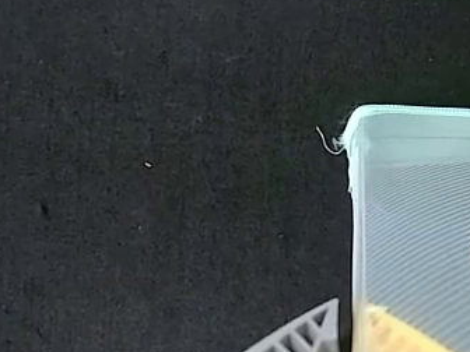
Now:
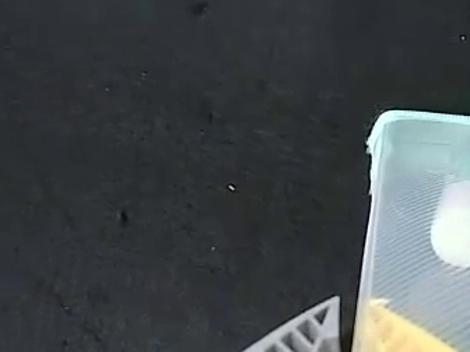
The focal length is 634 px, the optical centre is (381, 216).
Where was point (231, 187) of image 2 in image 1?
[147, 165]
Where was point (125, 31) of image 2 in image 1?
[15, 20]
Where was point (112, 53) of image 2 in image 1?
[6, 45]
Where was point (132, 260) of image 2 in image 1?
[60, 251]
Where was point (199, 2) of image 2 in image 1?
out of view
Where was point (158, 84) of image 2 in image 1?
[57, 70]
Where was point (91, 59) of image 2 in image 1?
out of view
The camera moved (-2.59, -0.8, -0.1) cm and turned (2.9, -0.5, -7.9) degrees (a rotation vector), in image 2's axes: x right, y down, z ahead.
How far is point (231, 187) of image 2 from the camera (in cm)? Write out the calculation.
Match in image 1: (147, 165)
Lens distortion: small
With the camera's turn undone = (147, 165) rotated by (-2.9, 0.5, 7.9) degrees = (161, 166)
Shift in x = 161 - 231 = -70 px
Pixels from centre = 161 - 381 = -220 px
Depth = (focal length · move right - pixels from centre · move ahead) / shift = (634 · (-2.59) - (-220) · (-0.1)) / (-70) = (-1642.06 - 22) / (-70) = -1664.06 / (-70) = 23.8 cm
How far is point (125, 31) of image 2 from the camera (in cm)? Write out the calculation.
Match in image 1: (15, 20)
Lens distortion: small
With the camera's turn undone = (15, 20) rotated by (-2.9, 0.5, 7.9) degrees = (56, 9)
Shift in x = 56 - 125 = -69 px
Pixels from centre = 56 - 381 = -325 px
Depth = (focal length · move right - pixels from centre · move ahead) / shift = (634 · (-2.59) - (-325) · (-0.1)) / (-69) = (-1642.06 - 32.5) / (-69) = -1674.56 / (-69) = 24.3 cm
